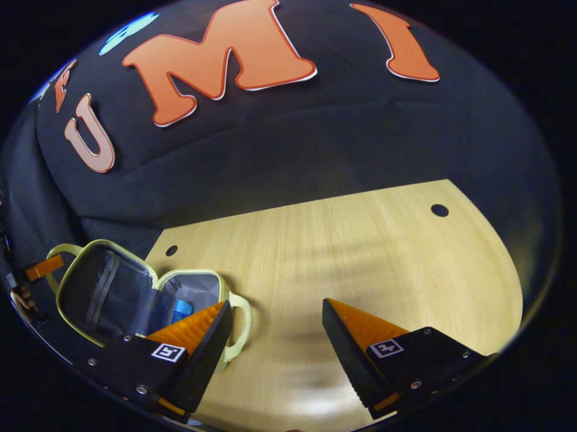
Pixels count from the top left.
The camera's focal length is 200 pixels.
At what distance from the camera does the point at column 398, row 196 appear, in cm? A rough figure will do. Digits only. 52
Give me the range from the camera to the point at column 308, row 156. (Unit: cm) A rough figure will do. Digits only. 44
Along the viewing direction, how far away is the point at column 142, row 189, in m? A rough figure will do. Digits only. 0.48
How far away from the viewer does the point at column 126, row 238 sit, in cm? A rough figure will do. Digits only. 65
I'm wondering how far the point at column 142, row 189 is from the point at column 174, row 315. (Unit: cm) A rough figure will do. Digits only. 44
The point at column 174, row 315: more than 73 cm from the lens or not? No.
